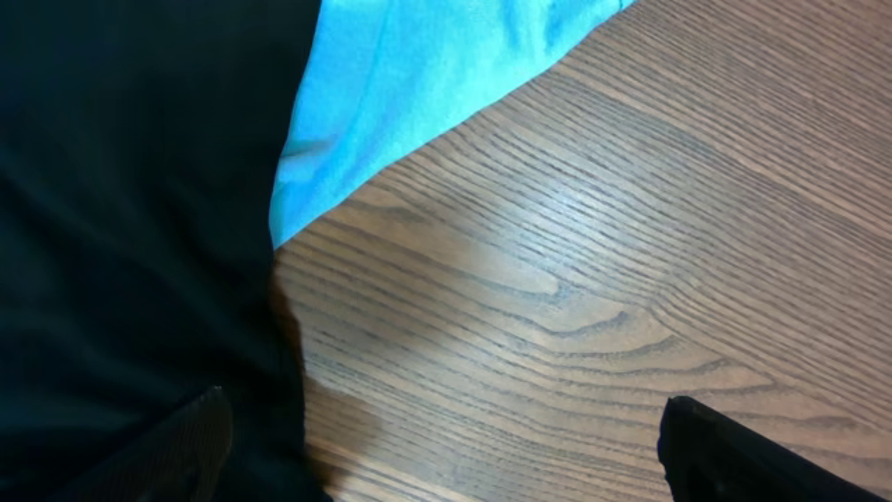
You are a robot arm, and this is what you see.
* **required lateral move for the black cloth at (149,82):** Left.
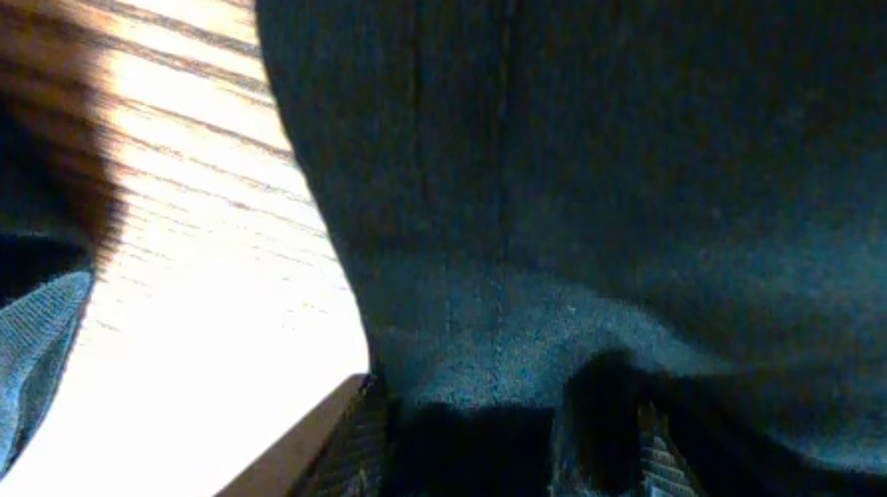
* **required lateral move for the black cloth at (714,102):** Right.
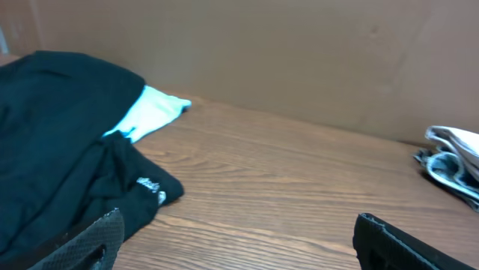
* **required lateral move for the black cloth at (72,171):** Left.
